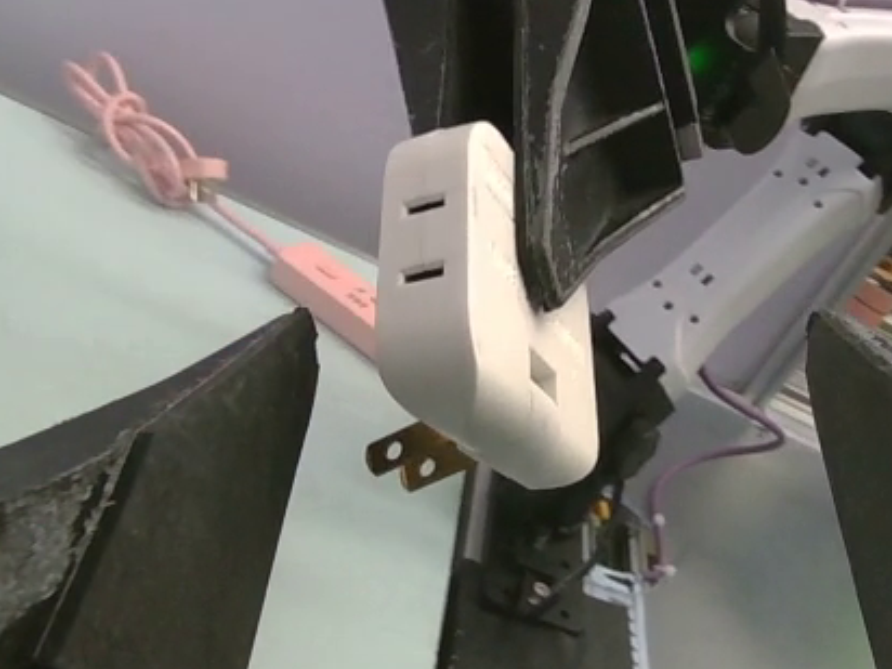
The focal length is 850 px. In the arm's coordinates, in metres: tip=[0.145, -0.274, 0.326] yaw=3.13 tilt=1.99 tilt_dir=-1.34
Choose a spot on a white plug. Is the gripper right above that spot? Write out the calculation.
White plug: pixel (490, 371)
Going straight down, the gripper lands at: (550, 349)
Offset right in the picture ≈ -0.012 m
Offset up in the picture ≈ -0.020 m
Picture right, in the arm's axes = (cos(yaw), sin(yaw)) = (cos(3.13), sin(3.13)) = (-1.000, 0.012)
Picture up, in the arm's axes = (-sin(yaw), cos(yaw)) = (-0.012, -1.000)
Move = offset right * picture right + offset up * picture up = -0.012 * (-1.000, 0.012) + (-0.020) * (-0.012, -1.000) = (0.012, 0.020) m
Target = tip + move = (0.145, -0.274) + (0.012, 0.020) = (0.157, -0.254) m
Distance to move = sqrt(0.012^2 + 0.020^2) = 0.023 m
Lined up (within 0.02 m)? 0.023 >= 0.02, so no
